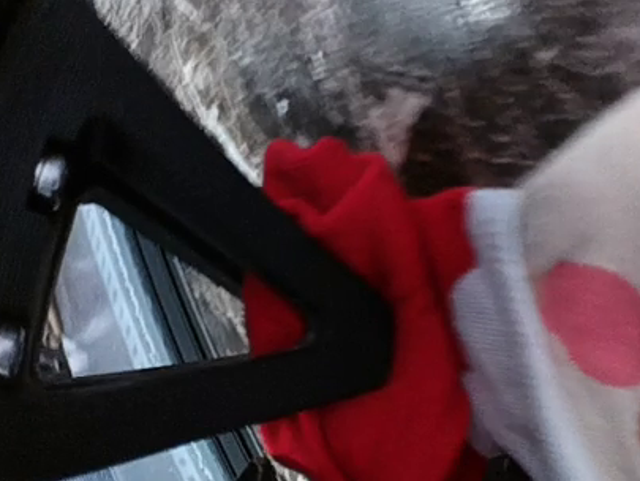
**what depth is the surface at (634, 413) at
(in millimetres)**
59mm

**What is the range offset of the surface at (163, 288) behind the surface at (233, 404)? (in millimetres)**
151mm

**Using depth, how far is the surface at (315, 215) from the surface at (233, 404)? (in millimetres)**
35mm

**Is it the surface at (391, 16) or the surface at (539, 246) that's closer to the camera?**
the surface at (539, 246)

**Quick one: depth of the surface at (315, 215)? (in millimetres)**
93mm

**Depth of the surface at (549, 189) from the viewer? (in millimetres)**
65mm

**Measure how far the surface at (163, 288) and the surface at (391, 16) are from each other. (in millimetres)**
168mm

